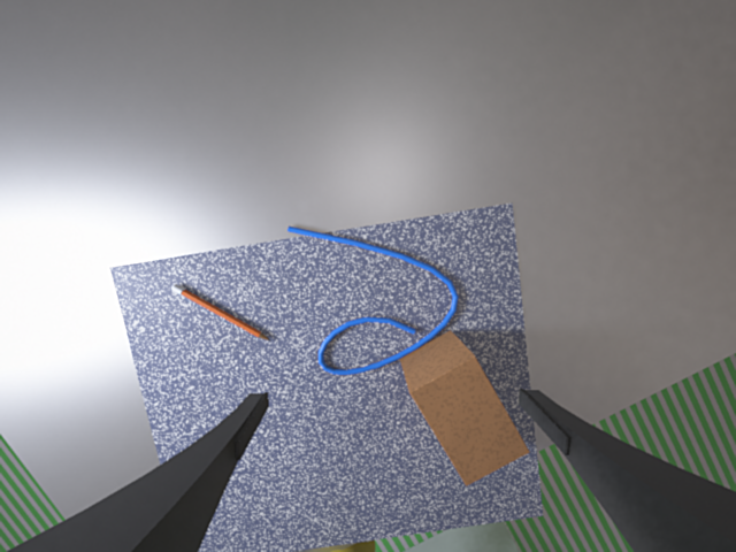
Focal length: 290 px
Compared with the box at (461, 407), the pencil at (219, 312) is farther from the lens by 65 millimetres.
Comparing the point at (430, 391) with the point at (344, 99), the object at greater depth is the point at (344, 99).
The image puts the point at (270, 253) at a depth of 347 millimetres.
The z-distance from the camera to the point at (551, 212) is 344 millimetres.
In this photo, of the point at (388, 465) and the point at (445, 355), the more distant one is the point at (388, 465).
